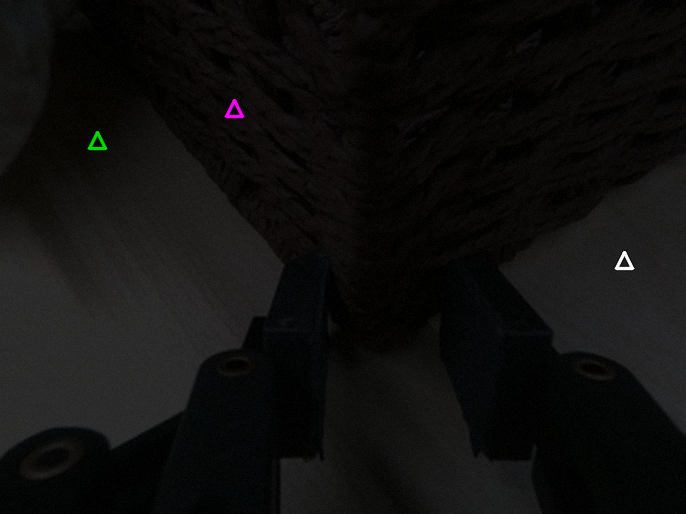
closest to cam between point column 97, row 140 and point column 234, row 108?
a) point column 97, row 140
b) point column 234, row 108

b)

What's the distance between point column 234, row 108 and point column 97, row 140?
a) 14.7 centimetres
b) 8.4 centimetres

b)

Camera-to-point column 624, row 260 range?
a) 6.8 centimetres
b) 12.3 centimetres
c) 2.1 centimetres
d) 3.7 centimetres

b)

